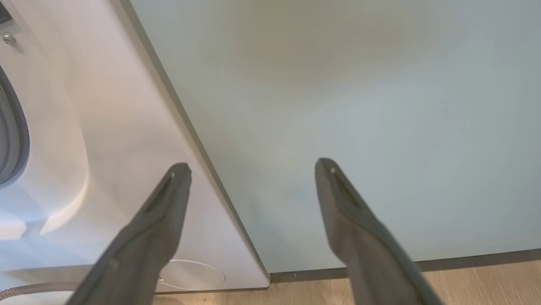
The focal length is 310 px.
How much farther off is the surface at <435, 220> than the pale green cabinet panel near <385, 63>?
13.7cm farther.

Which object has the greater depth, the washing machine near <93, 113> or the surface at <131, 277>?
The washing machine near <93, 113> is further.

what is distance of the surface at <489, 2> to the camera
Roughly 18.0cm.

what is distance of the surface at <174, 191> to the camera
Estimated at 9.2cm.

Is it the surface at <412, 304> or the surface at <62, 101> that's farther from the camera?
The surface at <62, 101>.

